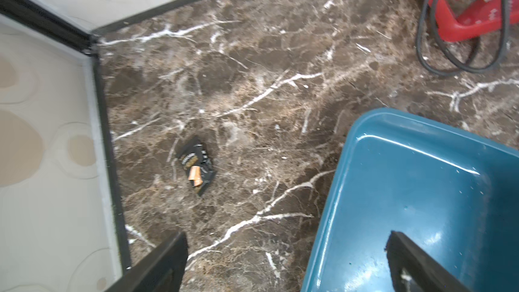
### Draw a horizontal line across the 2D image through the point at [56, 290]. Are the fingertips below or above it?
above

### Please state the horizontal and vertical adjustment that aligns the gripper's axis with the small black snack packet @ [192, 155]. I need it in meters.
left: 0.154 m, down: 0.099 m

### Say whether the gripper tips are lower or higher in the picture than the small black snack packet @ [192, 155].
lower

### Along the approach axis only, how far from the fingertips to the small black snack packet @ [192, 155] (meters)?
~0.211 m

